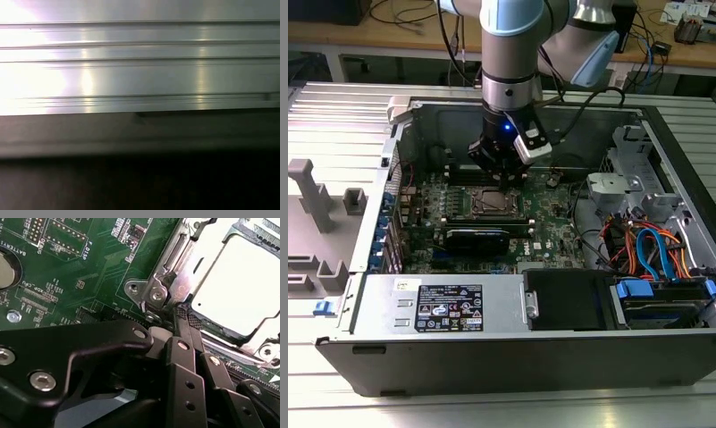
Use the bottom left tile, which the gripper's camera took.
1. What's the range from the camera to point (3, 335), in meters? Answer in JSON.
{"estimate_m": 0.083}
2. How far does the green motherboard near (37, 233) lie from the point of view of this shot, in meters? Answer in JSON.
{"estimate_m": 0.147}
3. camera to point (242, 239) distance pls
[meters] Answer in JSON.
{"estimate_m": 0.132}
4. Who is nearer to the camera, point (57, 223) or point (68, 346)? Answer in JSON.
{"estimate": "point (68, 346)"}
